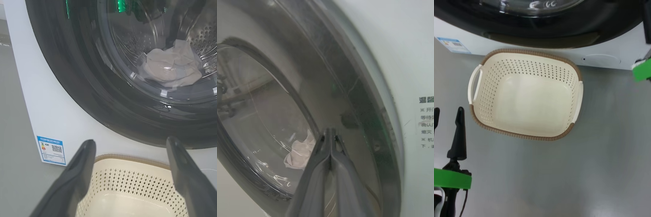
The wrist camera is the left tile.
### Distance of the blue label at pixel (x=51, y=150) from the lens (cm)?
It's roughly 47.3 centimeters from the lens.

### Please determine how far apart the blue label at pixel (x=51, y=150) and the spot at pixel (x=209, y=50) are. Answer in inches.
I get 16.8 inches.

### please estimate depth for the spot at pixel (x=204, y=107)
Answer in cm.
30.4 centimeters.

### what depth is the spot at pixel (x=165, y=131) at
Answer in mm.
The camera is 322 millimeters from the spot at pixel (x=165, y=131).

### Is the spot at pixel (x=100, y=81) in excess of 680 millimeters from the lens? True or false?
False

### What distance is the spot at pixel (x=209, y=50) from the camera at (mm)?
The spot at pixel (x=209, y=50) sits about 316 millimeters away.

